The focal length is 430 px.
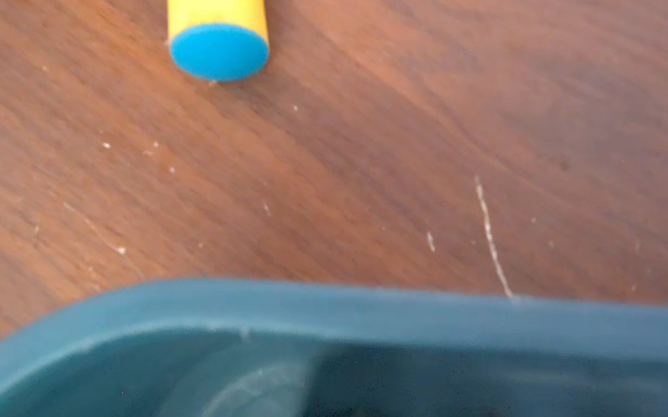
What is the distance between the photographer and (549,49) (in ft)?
0.412

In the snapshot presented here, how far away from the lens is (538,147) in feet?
0.394

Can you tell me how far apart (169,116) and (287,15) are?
0.152ft

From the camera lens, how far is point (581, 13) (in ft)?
0.417

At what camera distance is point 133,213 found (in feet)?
0.410

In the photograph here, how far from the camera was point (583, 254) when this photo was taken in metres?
0.113

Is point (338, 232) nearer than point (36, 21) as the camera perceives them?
Yes

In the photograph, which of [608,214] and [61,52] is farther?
[61,52]

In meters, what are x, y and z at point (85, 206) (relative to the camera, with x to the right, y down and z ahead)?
(-0.073, 0.000, 0.126)

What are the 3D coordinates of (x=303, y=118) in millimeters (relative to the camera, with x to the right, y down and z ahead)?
(-9, -25, 127)

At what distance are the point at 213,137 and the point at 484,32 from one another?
86 millimetres

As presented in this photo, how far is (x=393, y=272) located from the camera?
0.116 m

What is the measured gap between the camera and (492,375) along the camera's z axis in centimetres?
10.5

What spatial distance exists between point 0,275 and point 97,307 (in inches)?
3.93

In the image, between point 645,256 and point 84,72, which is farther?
point 84,72

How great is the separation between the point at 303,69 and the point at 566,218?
0.084m

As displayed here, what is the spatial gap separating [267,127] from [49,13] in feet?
0.271

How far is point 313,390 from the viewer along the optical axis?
0.347 feet

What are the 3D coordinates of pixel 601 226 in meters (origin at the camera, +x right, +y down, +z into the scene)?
(0.071, 0.004, 0.114)

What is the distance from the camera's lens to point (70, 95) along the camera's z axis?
13.4 centimetres

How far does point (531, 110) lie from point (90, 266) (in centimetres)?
13.3
